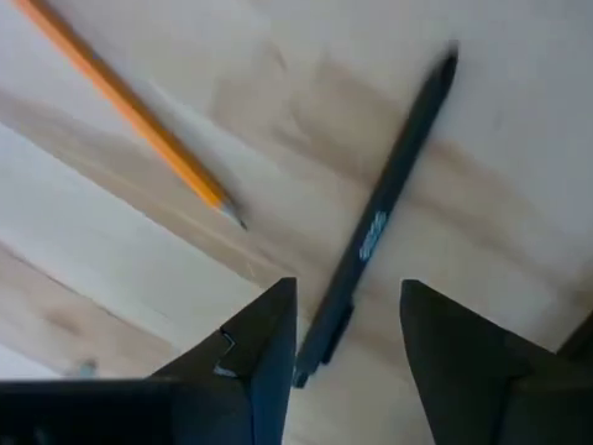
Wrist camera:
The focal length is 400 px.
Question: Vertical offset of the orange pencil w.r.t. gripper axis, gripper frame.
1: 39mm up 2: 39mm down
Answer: 1

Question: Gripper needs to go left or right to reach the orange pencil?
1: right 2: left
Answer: 2

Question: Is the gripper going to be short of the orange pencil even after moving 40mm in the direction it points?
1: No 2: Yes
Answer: 2

